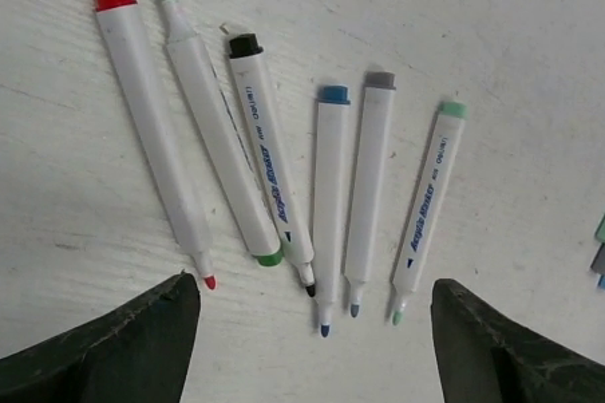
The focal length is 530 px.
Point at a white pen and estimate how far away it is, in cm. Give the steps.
Location: (378, 98)
Endpoints: (353, 316), (381, 73)
Apparent size = sqrt((381 - 353)^2 + (316 - 73)^2) = 245 px
Actual size ≈ 11.1 cm
Depth = focal length * actual size / apparent size = 530 * 11.1 / 245 = 24.0 cm
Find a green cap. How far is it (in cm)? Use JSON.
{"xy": [268, 261], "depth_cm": 21.6}
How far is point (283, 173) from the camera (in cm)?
20.5
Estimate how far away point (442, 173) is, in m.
0.249
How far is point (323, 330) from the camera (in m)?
0.244
